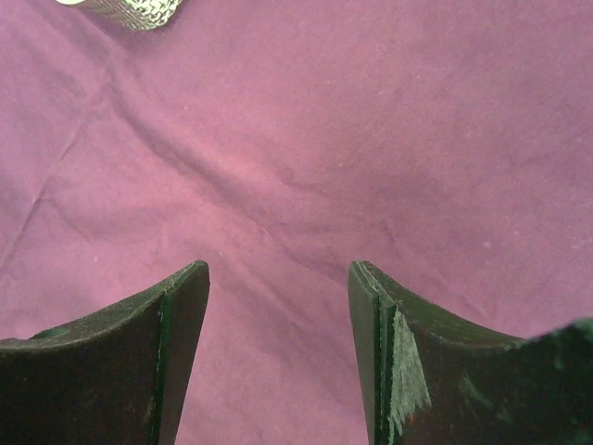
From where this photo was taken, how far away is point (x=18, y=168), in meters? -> 0.308 meters
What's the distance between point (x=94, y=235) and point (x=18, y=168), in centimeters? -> 9.8 centimeters
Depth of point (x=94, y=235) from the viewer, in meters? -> 0.288 meters
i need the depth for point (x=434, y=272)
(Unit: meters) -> 0.216 meters
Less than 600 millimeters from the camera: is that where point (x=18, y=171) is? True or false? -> True
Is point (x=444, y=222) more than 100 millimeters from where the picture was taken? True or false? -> True
